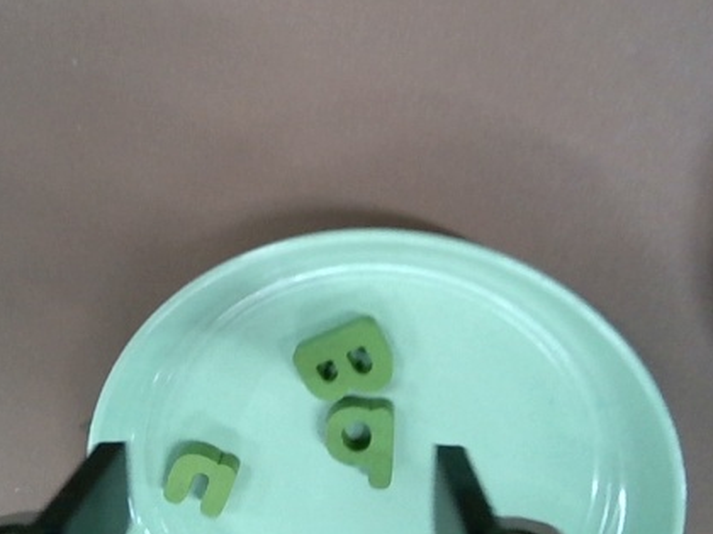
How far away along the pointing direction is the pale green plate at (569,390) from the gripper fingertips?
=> Around 0.057 metres.
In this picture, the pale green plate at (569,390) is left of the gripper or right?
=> Right.
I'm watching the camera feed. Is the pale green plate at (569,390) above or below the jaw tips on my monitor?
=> Above.
